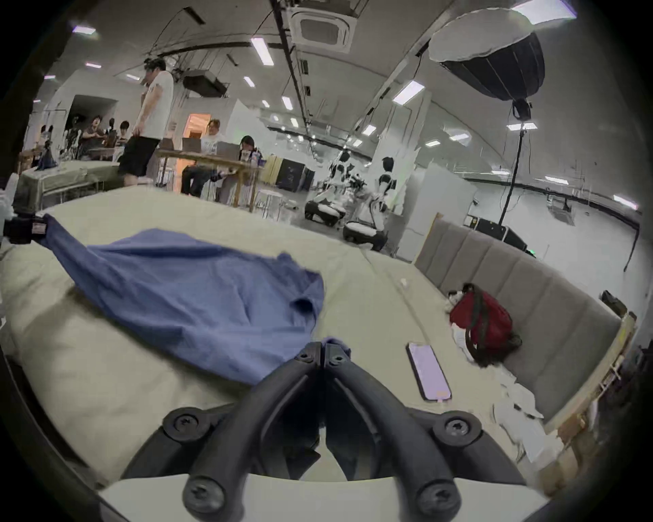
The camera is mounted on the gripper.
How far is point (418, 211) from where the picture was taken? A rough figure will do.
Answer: About 282 cm from the camera.
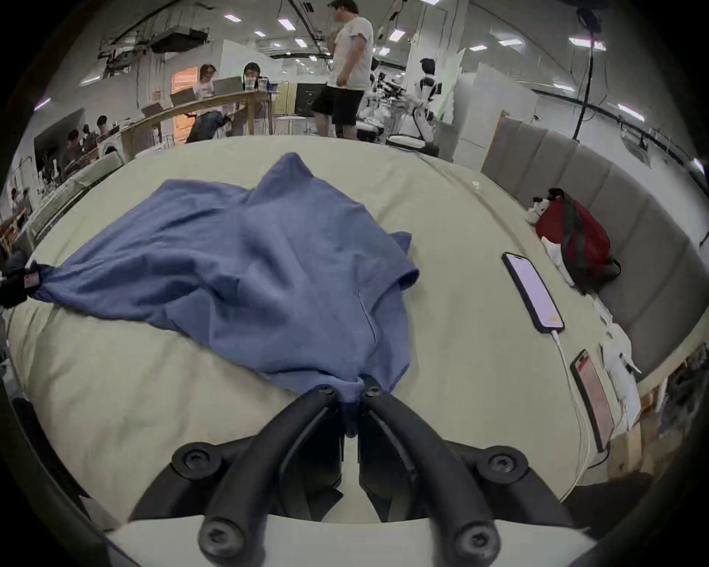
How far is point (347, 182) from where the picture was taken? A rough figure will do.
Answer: About 40 cm from the camera.
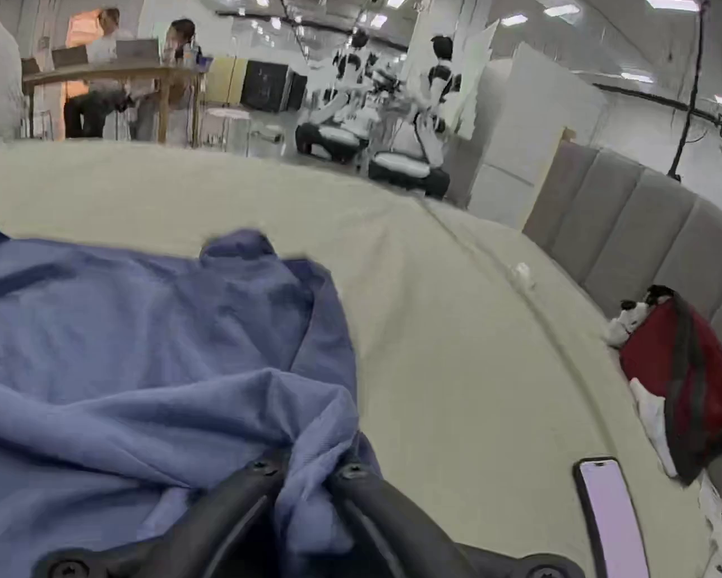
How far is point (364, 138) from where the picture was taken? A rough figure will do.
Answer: About 361 cm from the camera.
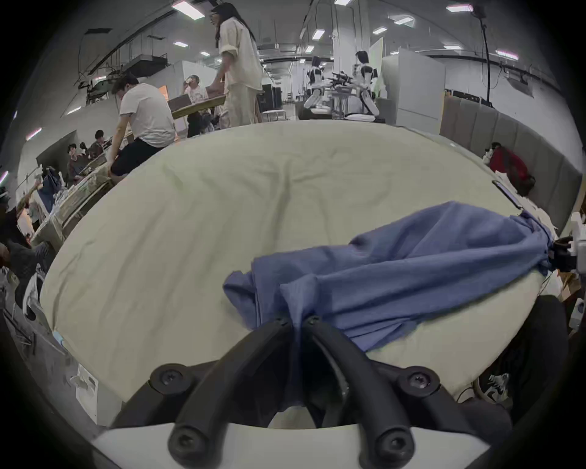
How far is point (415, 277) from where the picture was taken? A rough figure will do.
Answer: About 11 cm from the camera.
